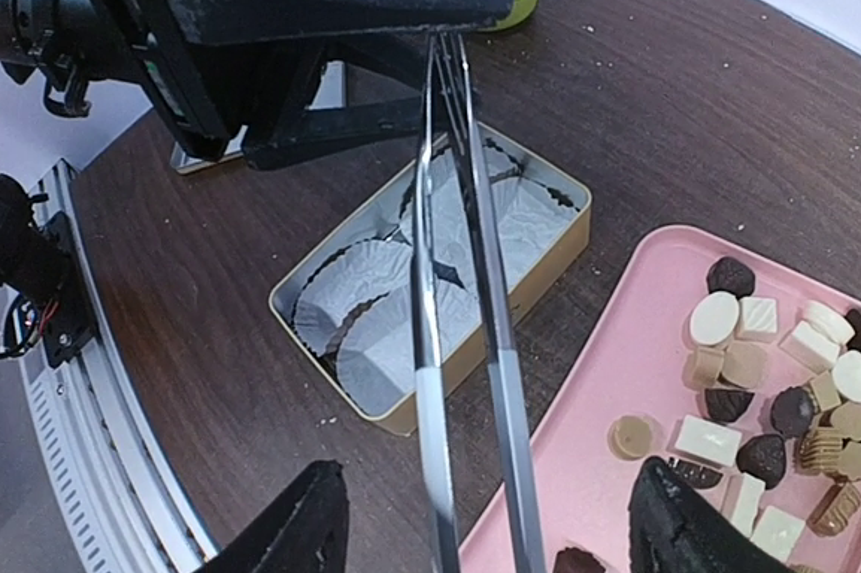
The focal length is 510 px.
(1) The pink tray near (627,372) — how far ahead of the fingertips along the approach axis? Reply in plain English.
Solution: It's 0.163 meters.
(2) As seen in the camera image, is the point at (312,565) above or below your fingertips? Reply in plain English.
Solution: In the camera image, the point at (312,565) is below the fingertips.
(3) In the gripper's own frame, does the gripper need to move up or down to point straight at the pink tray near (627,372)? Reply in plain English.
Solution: The gripper should go down.
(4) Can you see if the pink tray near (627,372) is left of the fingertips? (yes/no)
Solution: no
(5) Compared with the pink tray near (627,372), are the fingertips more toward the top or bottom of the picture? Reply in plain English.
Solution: The fingertips are nearer the bottom of the picture than the pink tray near (627,372).
